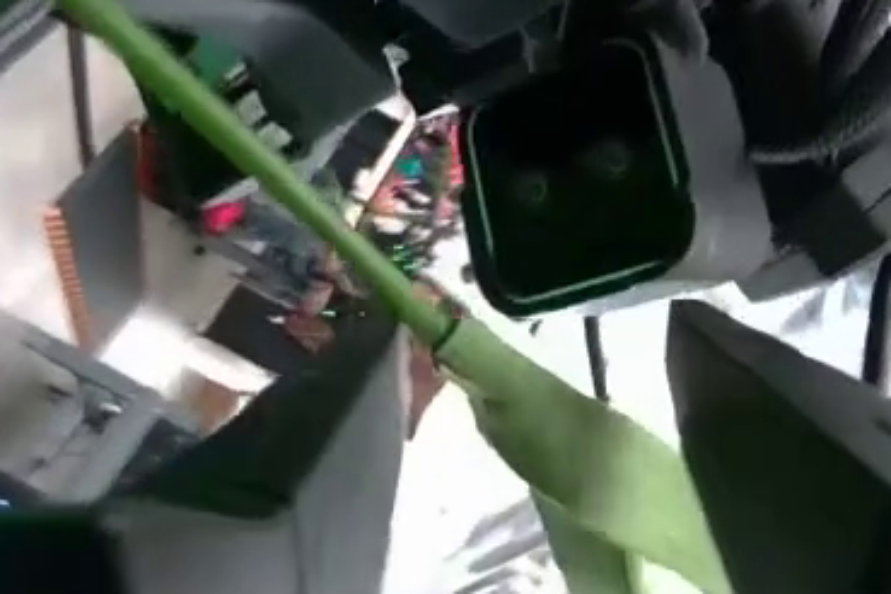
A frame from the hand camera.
**Relative to the hand, does the green stem at 153,66 fall on the left or right?**
left

**Where does the green stem at 153,66 lie vertically with respect to the gripper's line of approach, according to the wrist camera?**
up by 3.9 cm

